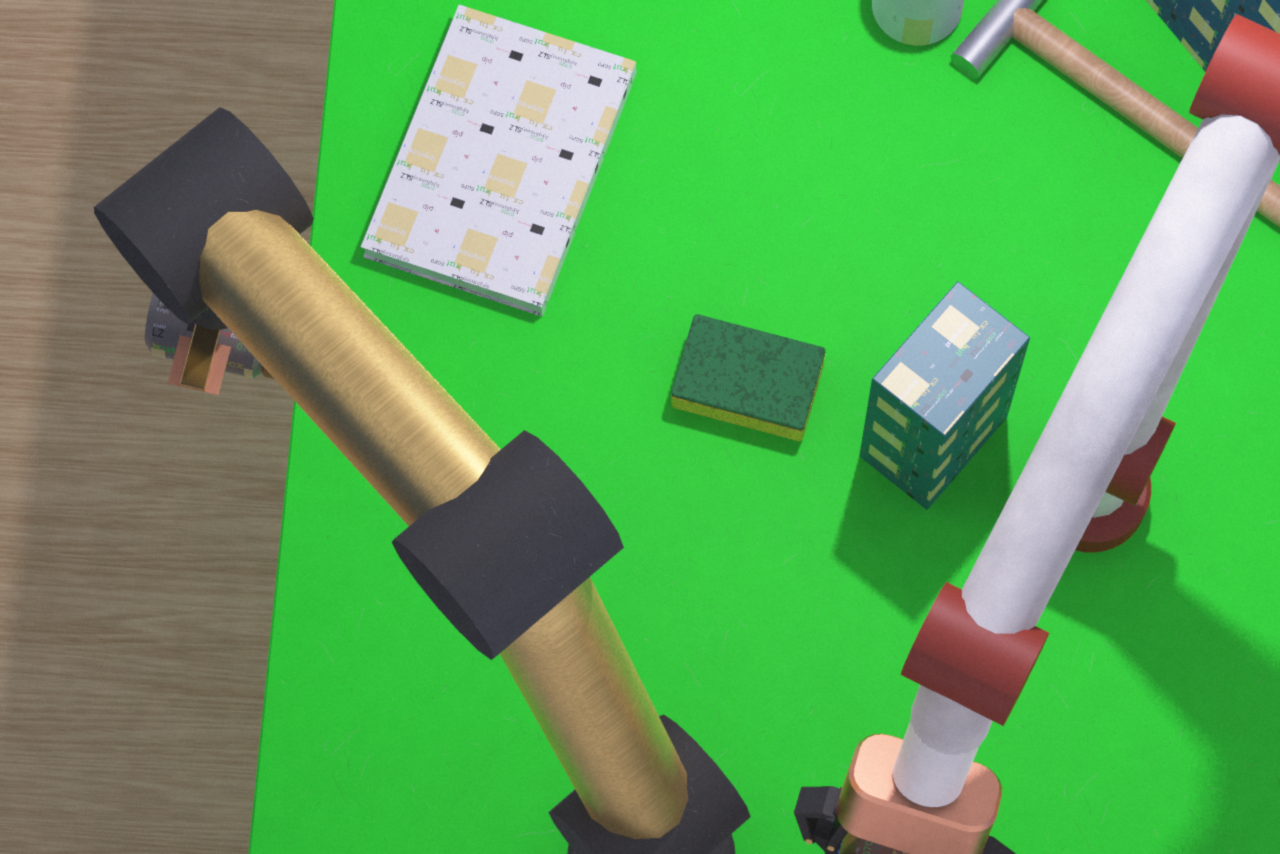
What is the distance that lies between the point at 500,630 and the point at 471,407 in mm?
623

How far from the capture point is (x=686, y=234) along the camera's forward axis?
8.407 ft

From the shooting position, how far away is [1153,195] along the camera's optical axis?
2568 millimetres

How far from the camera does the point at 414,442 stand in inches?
76.64

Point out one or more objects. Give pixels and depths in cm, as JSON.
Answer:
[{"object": "box", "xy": [942, 395], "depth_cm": 233.4}, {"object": "sponge", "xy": [748, 377], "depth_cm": 249.4}]

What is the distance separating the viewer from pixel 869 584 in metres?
2.478

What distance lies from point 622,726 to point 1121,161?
0.726 metres

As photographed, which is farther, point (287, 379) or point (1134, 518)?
point (1134, 518)

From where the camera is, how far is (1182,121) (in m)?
2.560

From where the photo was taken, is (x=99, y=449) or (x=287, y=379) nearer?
(x=287, y=379)

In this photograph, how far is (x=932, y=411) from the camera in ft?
7.648

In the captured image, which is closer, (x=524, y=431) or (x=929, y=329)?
(x=524, y=431)

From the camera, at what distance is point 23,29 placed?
3.409 meters

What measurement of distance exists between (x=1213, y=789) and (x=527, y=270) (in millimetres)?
622

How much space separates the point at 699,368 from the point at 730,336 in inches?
1.32

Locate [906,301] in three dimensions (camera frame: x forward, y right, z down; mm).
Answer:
(2544, 197, -93)

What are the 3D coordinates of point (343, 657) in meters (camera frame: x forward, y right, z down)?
(2.466, -0.213, 0.165)

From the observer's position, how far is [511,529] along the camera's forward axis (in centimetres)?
190.8
